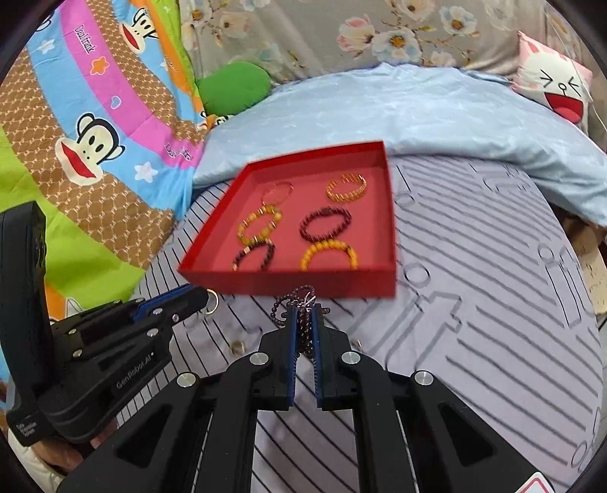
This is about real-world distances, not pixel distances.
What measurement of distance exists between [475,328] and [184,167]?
65.9 cm

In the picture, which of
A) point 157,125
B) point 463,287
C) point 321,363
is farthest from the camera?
point 157,125

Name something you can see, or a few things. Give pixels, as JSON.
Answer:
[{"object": "cartoon blanket", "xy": [95, 125]}, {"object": "dark purple bead necklace", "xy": [302, 303]}, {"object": "red tray", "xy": [391, 212]}]

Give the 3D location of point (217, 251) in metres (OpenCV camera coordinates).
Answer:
(-0.125, -0.005, 0.322)

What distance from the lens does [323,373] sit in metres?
0.072

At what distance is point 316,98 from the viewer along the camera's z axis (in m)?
0.637

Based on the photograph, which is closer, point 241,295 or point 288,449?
point 288,449

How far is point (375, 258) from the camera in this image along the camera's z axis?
0.240 metres

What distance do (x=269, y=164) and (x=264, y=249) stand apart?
0.176 m

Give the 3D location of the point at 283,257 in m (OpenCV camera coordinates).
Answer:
(-0.025, 0.002, 0.282)

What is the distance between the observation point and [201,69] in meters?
0.765

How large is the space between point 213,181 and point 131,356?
470 millimetres

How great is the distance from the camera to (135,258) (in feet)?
1.285

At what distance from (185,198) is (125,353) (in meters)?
0.474

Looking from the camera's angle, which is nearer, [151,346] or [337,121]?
[151,346]

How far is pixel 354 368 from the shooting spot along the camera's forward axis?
0.230ft

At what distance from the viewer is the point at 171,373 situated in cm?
22.0

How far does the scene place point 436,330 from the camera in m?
0.172
